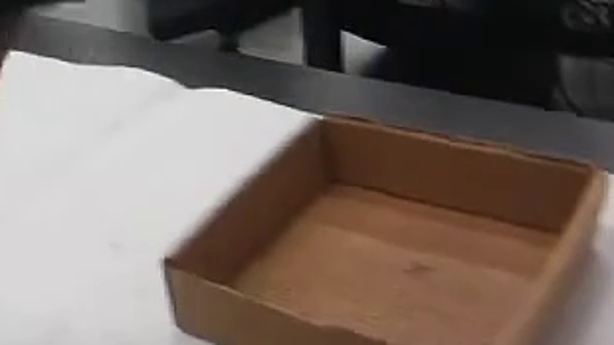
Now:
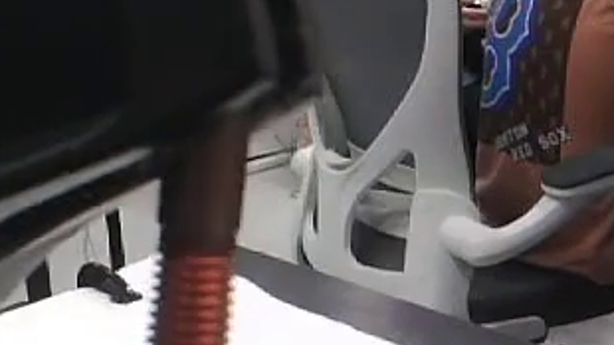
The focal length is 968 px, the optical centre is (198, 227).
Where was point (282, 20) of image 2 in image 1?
moved
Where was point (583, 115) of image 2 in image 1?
out of view
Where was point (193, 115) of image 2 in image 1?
moved
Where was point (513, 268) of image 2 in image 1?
out of view
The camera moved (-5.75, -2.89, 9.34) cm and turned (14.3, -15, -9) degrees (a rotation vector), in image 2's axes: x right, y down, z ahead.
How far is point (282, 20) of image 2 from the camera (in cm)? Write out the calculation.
Same point in image 1: it moved, so can't triangulate
Estimated depth ≈ 10.3 cm
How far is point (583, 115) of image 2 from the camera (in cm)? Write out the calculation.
Same point in image 1: out of view, so can't triangulate
Estimated depth ≈ 146.9 cm
